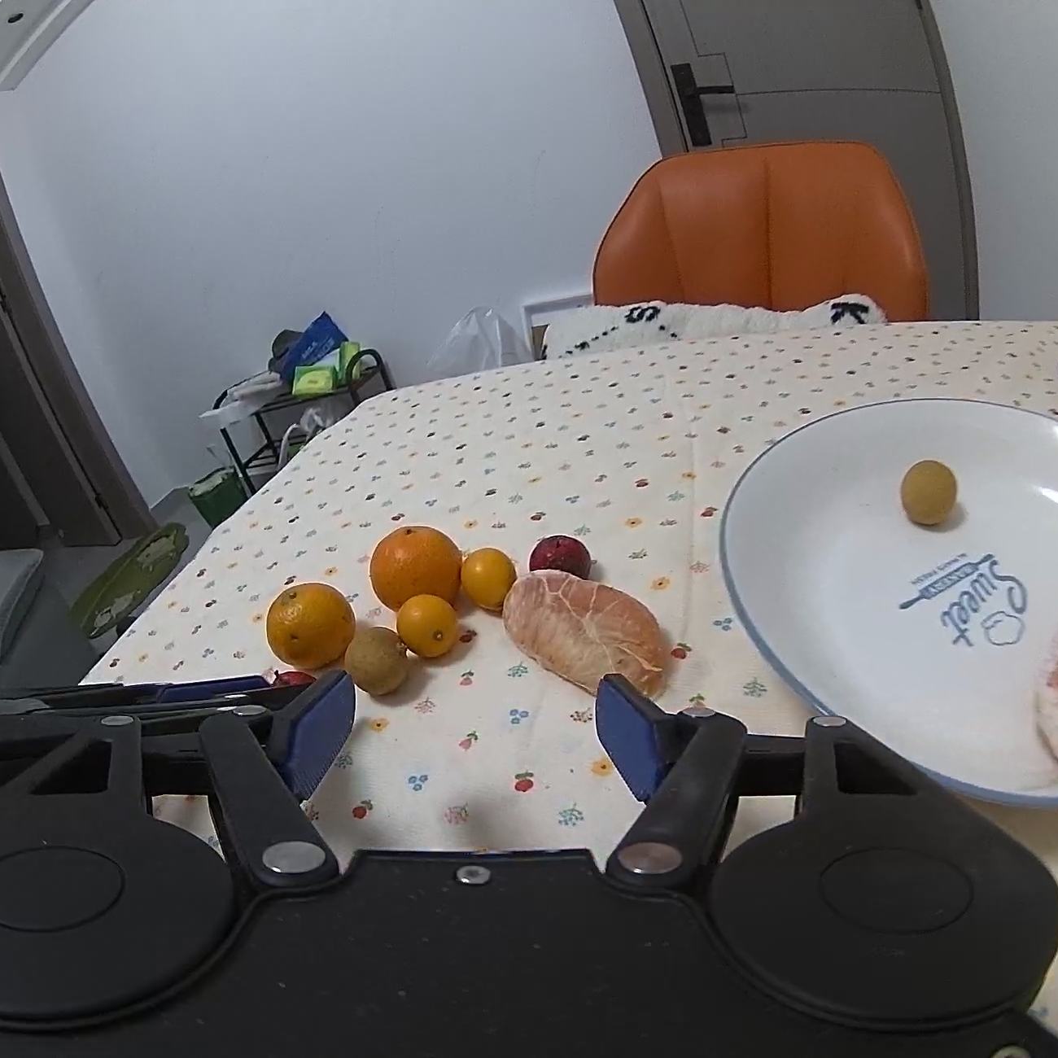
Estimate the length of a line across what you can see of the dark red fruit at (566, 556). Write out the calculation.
Physical span ≈ 2.6 cm
Edges: (531, 551), (592, 560)
Span in pixels = √((592 − 531)² + (560 − 551)²) = 62 px
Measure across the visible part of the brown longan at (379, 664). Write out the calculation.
Physical span ≈ 2.7 cm
Edges: (355, 635), (398, 687)
Span in pixels = √((398 − 355)² + (687 − 635)²) = 67 px
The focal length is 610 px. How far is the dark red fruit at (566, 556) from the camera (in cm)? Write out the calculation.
Depth = focal length × physical span / span in pixels = 610 × 2.6 / 62 = 25.6 cm
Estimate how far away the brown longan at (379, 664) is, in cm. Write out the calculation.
Depth = focal length × physical span / span in pixels = 610 × 2.7 / 67 = 24.6 cm
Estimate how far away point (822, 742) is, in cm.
7.7
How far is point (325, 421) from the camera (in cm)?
189.0
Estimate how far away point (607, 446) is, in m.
0.355
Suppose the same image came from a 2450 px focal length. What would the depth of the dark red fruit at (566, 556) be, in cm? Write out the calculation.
Depth = focal length × physical span / span in pixels = 2450 × 2.6 / 62 = 102.7 cm
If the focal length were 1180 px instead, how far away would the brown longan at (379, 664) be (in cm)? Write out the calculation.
Depth = focal length × physical span / span in pixels = 1180 × 2.7 / 67 = 47.6 cm
